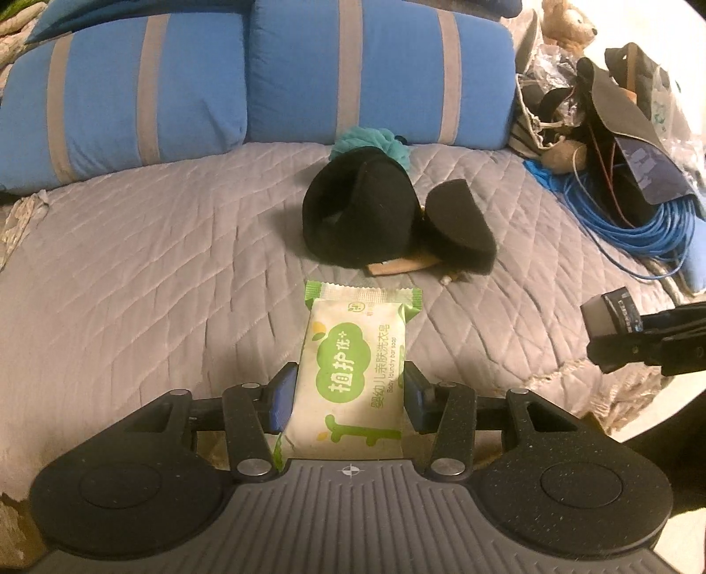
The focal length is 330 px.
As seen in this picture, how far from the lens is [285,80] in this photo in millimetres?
511

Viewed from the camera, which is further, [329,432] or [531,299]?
[531,299]

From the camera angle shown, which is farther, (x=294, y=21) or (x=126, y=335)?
(x=294, y=21)

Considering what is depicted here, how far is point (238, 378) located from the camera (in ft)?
0.842

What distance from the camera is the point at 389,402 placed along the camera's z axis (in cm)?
13.0

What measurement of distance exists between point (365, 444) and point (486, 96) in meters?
0.743

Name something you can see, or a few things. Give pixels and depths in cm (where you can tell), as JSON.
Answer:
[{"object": "blue cable coil", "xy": [653, 230]}, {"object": "green-and-white baby laundry soap pack", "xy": [353, 367], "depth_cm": 14.0}, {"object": "grey quilted cover", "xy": [155, 265], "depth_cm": 33.9}]

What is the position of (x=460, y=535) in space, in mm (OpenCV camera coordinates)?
(18, 40, 41)

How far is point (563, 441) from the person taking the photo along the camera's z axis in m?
0.061

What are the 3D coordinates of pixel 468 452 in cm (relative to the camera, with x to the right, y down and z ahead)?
(2.7, 3.6, 6.5)

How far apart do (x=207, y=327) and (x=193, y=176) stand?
33.7cm

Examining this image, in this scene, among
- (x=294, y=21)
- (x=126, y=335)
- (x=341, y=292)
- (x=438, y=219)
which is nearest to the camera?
(x=341, y=292)

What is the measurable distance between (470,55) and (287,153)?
1.481 ft

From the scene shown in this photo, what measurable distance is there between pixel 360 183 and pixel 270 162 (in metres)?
0.288

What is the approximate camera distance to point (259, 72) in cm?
49.7

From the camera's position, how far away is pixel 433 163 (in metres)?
0.564

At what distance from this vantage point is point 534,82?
0.571 m

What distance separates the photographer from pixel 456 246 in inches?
12.72
